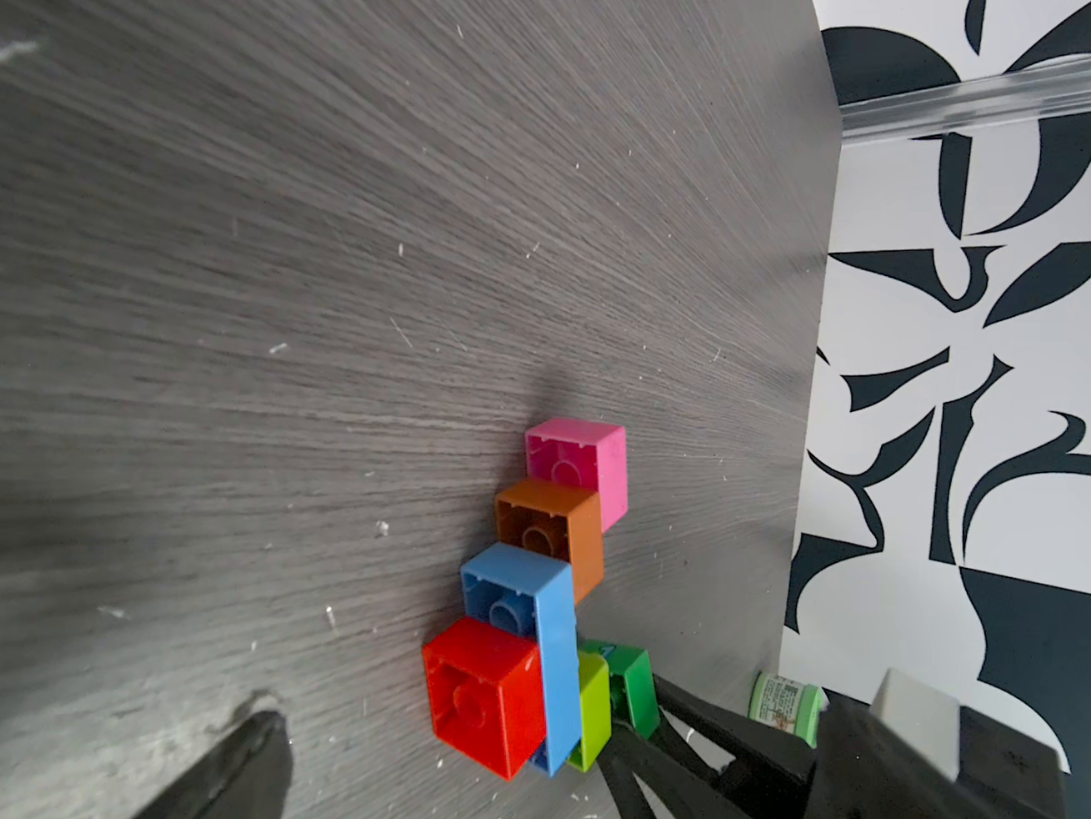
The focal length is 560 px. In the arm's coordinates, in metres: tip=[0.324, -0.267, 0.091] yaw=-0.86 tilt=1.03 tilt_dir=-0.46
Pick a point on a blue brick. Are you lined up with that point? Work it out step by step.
Blue brick: pixel (513, 582)
Going straight down, the gripper lands at: (296, 627)
Gap right in the image ≈ 0.056 m
Gap up in the image ≈ -0.003 m
Image right, in the arm's axes = (cos(yaw), sin(yaw)) = (cos(-0.86), sin(-0.86)) = (0.652, -0.758)
Image up, in the arm's axes = (-sin(yaw), cos(yaw)) = (0.758, 0.652)
Move = gap right × image right + gap up × image up = 0.056 × (0.652, -0.758) + (-0.003) × (0.758, 0.652) = (0.034, -0.044) m
Goal = tip + move = (0.324, -0.267) + (0.034, -0.044) = (0.358, -0.311) m
Length of the move = √(0.034² + (-0.044)²) = 0.056 m
Lined up (within 0.02 m)? 0.056 ≥ 0.02, so no
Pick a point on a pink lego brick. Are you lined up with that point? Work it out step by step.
Pink lego brick: pixel (574, 450)
Going straight down, the gripper lands at: (296, 627)
Gap right in the image ≈ 0.087 m
Gap up in the image ≈ 0.029 m
Image right, in the arm's axes = (cos(yaw), sin(yaw)) = (cos(-0.86), sin(-0.86)) = (0.652, -0.758)
Image up, in the arm's axes = (-sin(yaw), cos(yaw)) = (0.758, 0.652)
Move = gap right × image right + gap up × image up = 0.087 × (0.652, -0.758) + 0.029 × (0.758, 0.652) = (0.079, -0.047) m
Goal = tip + move = (0.324, -0.267) + (0.079, -0.047) = (0.403, -0.314) m
Length of the move = √(0.079² + (-0.047)²) = 0.092 m
Lined up (within 0.02 m)? 0.092 ≥ 0.02, so no
